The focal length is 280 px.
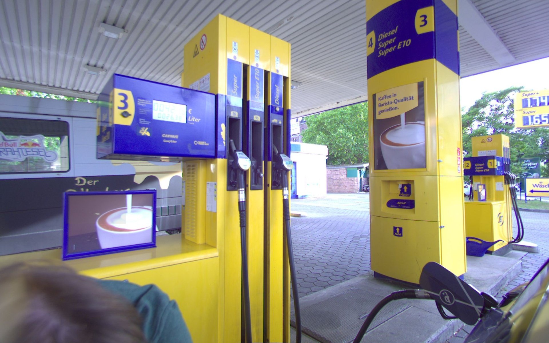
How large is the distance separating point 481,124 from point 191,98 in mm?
27251

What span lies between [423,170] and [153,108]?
119 inches

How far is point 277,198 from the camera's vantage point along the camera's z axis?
10860 millimetres

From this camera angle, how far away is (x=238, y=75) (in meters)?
1.82

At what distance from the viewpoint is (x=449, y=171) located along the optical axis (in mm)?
3407

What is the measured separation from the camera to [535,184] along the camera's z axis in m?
18.4

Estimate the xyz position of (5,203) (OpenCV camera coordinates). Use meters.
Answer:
(-3.65, 0.46, 3.90)

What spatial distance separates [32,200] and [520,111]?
22282 mm

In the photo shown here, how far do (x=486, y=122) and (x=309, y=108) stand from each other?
17.5m

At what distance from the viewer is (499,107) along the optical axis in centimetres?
2387

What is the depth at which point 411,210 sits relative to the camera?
1488 centimetres

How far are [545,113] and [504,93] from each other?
26.7 ft

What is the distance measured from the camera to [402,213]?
13.3 meters

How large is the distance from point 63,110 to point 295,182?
19933mm

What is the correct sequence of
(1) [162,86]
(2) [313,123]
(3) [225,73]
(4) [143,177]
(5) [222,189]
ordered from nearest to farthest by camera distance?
(1) [162,86]
(3) [225,73]
(4) [143,177]
(5) [222,189]
(2) [313,123]

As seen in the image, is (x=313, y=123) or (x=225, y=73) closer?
(x=225, y=73)

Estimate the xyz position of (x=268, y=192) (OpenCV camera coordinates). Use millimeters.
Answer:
(-102, 873, 10577)

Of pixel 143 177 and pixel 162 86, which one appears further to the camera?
pixel 143 177

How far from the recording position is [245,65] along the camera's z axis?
57.4 inches

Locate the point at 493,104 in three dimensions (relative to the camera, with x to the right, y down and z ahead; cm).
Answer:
(1856, -508, 2363)

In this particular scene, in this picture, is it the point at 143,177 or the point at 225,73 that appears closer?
the point at 225,73

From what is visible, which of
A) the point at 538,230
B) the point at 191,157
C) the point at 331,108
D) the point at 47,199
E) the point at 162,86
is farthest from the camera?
the point at 331,108

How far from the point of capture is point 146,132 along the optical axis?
1405mm
